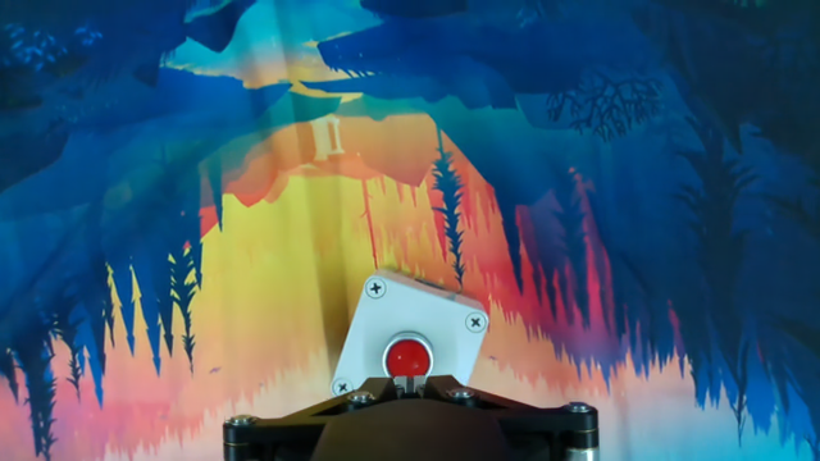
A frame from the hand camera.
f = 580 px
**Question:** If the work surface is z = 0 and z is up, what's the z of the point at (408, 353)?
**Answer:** 0.091 m.

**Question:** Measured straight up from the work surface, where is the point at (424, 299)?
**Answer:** 0.079 m.

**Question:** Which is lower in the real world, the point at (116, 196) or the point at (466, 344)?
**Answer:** The point at (116, 196).

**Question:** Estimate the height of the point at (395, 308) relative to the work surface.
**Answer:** 0.079 m.

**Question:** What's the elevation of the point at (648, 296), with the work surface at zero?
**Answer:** 0.000 m.

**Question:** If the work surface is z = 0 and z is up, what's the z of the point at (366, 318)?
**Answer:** 0.079 m.

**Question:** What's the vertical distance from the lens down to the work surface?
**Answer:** 0.405 m.

